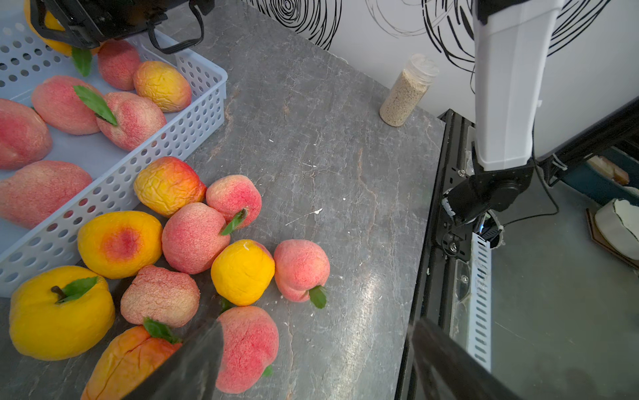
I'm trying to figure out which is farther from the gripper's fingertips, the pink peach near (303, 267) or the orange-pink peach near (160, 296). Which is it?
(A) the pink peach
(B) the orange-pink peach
(B) the orange-pink peach
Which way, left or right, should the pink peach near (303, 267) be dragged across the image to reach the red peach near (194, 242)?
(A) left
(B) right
(A) left
